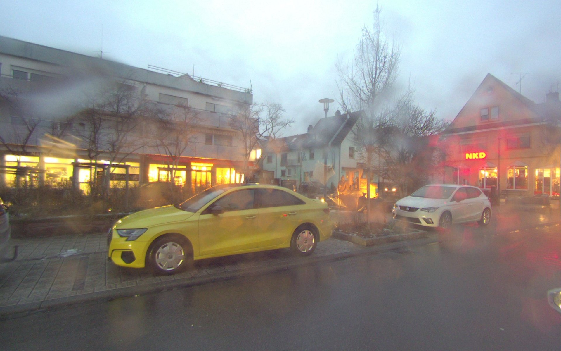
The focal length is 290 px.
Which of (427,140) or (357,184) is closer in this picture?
(357,184)

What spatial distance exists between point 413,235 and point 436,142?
1190 cm

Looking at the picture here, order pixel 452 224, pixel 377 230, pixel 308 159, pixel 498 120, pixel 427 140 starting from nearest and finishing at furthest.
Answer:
1. pixel 377 230
2. pixel 452 224
3. pixel 427 140
4. pixel 498 120
5. pixel 308 159

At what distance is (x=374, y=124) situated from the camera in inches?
329

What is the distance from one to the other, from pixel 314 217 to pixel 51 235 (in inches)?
262

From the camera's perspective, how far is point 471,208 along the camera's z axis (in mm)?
10033

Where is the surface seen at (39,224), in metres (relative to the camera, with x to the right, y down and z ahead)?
(-6.06, 1.11, 7.16)

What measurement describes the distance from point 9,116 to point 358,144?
2304cm

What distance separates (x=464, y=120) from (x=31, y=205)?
3865 cm

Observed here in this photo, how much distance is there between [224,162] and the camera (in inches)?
1050

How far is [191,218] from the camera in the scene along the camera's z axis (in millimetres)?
4819

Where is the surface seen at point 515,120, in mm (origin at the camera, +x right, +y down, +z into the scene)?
(23878, -5573, 29542)

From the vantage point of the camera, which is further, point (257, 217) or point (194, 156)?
point (194, 156)

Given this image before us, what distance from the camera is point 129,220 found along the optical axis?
15.4ft

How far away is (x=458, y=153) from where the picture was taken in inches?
1333

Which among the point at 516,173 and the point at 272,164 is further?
the point at 272,164

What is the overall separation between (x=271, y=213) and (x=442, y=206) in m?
6.37

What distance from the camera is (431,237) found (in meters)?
8.45

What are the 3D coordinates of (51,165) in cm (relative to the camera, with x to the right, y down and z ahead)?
(-1981, -95, 2463)

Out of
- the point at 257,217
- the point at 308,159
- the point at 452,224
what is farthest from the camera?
the point at 308,159

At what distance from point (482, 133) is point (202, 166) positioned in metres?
31.3

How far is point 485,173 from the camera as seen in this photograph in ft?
103

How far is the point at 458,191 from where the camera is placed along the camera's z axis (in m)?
9.77
